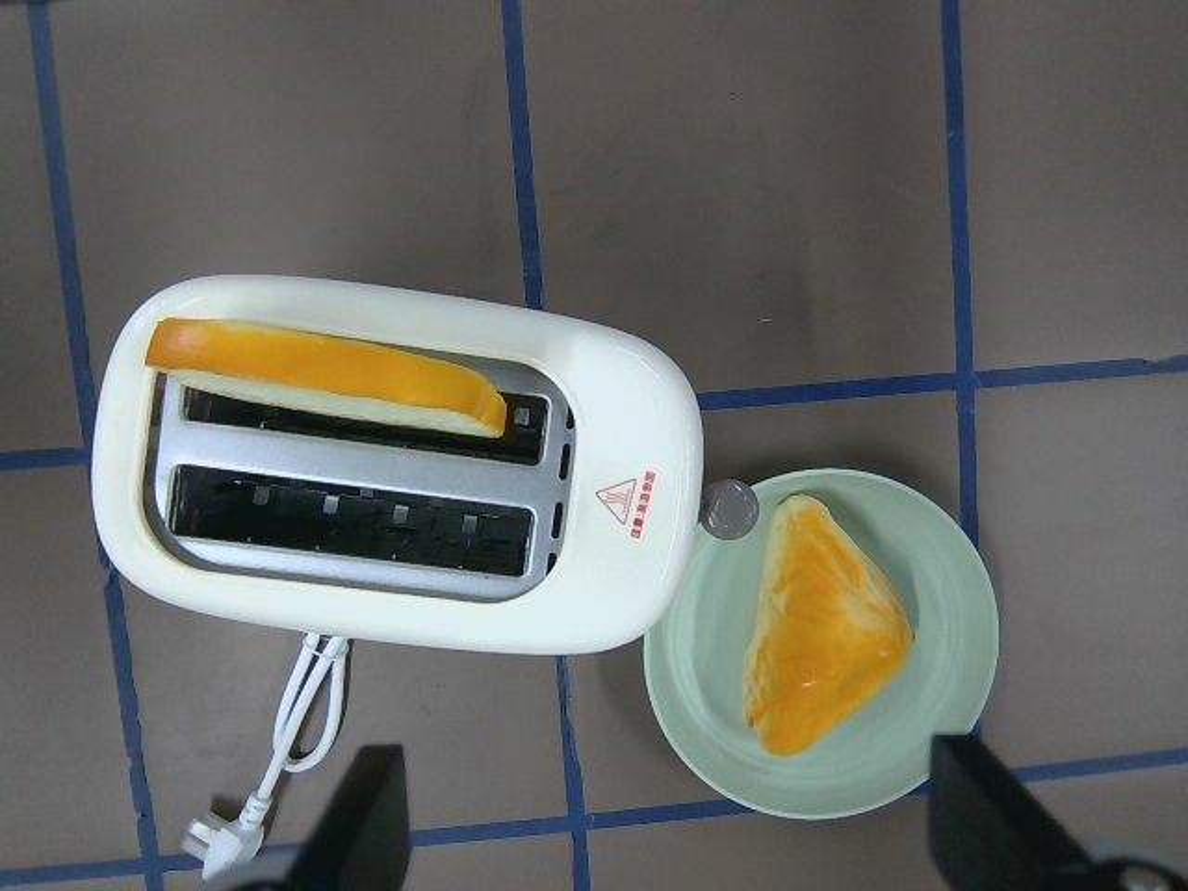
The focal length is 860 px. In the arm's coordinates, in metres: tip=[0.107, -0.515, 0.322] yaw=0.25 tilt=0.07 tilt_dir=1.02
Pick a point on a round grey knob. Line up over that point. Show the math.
Round grey knob: at (728, 500)
Spot straight below the gripper: (612, 584)
Offset right in the image ≈ 0.048 m
Offset up in the image ≈ 0.028 m
Image right, in the arm's axes = (cos(yaw), sin(yaw)) = (cos(0.25), sin(0.25)) = (0.969, 0.247)
Image up, in the arm's axes = (-sin(yaw), cos(yaw)) = (-0.247, 0.969)
Move = offset right × image right + offset up × image up = 0.048 × (0.969, 0.247) + 0.028 × (-0.247, 0.969) = (0.040, 0.039) m
Goal = tip + move = (0.107, -0.515) + (0.040, 0.039) = (0.147, -0.476) m
Distance to move = √(0.040² + 0.039²) = 0.056 m
Lined up before moving (within 0.02 m)? 0.056 ≥ 0.02, so no
